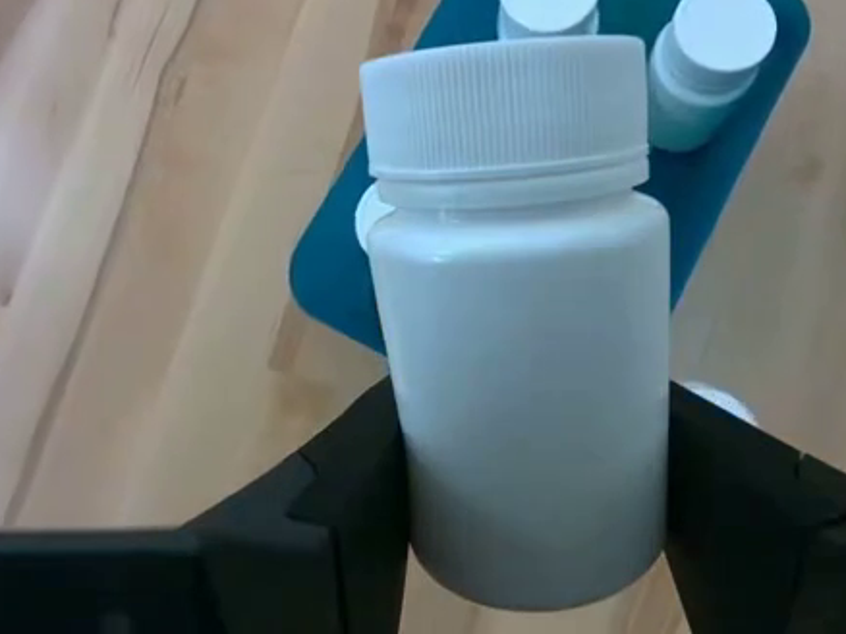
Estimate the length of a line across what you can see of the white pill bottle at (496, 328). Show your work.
Real span ≈ 3.5 cm
Edge pixels: (385, 344), (666, 304)
Span in pixels = sqrt((666 - 385)^2 + (344 - 304)^2) = 284 px
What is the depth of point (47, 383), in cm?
29.0
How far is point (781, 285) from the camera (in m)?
0.274
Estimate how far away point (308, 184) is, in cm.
29.6
